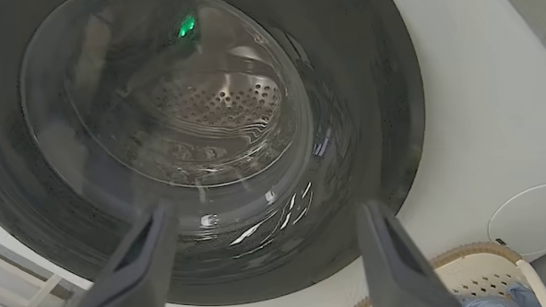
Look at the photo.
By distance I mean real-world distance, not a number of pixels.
I'm wondering how far the spot at pixel (391, 301) is from the spot at pixel (227, 304).

Roughly 49.0 cm in a straight line.

does the spot at pixel (22, 234) sit closer to the lens than the spot at pixel (406, 85) does
True or false?

false

Guess how far the spot at pixel (391, 301) is from the lens.

About 8.2 cm from the camera.

So how far away from us is the spot at pixel (227, 304) in this picture?

Roughly 54.1 cm.

Find the depth of the spot at pixel (236, 77).

About 44.9 cm.

Using depth, how far is the spot at pixel (406, 85) from the spot at pixel (22, 234)?

About 42.1 cm, straight-line.

